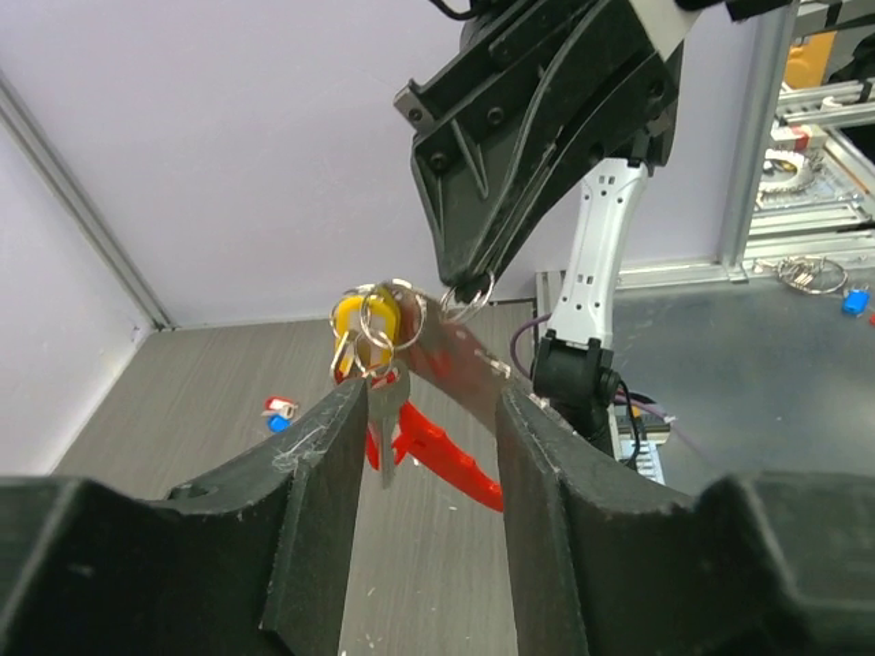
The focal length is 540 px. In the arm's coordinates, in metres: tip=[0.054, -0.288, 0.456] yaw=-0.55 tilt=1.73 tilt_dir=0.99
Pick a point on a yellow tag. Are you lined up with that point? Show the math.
Yellow tag: pixel (384, 306)
Going straight down, the gripper lands: below the picture
Error right in the picture ≈ -0.016 m
Error up in the picture ≈ 0.038 m
Picture right, in the arm's axes = (cos(yaw), sin(yaw)) = (cos(-0.55), sin(-0.55)) = (0.853, -0.523)
Picture up, in the arm's axes = (-sin(yaw), cos(yaw)) = (0.523, 0.853)
Move = error right × picture right + error up × picture up = -0.016 × (0.853, -0.523) + 0.038 × (0.523, 0.853) = (0.006, 0.041) m
Goal = tip + move = (0.054, -0.288) + (0.006, 0.041) = (0.060, -0.247) m
Length of the move = √(0.006² + 0.041²) = 0.041 m
Lined up (within 0.02 m)? 0.041 ≥ 0.02, so no
